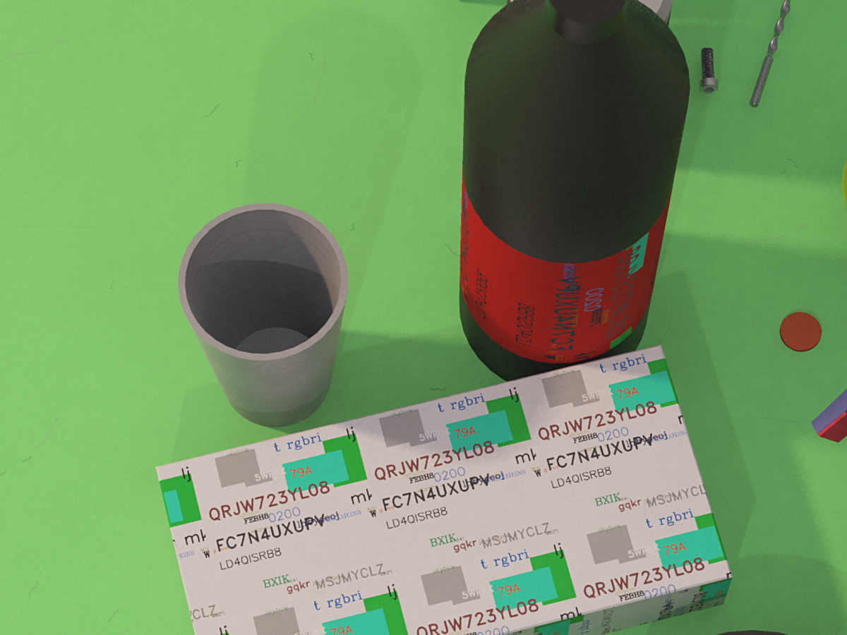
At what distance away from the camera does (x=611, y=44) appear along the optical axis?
1.06m

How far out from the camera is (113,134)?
4.486ft

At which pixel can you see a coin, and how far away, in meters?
[800, 331], 1.327 meters

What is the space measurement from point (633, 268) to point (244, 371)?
6.74 inches

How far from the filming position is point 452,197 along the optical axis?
1355mm

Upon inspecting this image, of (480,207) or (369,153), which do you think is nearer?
(480,207)

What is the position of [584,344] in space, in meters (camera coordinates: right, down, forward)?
(0.071, 0.012, 1.263)

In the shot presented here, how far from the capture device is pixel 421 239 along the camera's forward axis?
134.7 centimetres

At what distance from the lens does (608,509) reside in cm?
125.1

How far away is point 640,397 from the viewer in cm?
127.0

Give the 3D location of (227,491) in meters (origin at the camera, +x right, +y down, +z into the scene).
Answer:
(-0.086, 0.076, 1.255)

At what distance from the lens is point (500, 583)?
1239 mm

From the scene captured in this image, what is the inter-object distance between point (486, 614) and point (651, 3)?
0.28 m

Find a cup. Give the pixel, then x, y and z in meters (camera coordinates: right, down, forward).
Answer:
[267,307], at (-0.071, -0.004, 1.308)

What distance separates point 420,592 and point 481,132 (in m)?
0.23

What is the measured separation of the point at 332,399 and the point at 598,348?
130 millimetres

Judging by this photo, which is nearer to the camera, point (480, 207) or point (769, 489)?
point (480, 207)

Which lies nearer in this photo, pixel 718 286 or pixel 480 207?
pixel 480 207

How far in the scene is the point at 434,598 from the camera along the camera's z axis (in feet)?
4.06
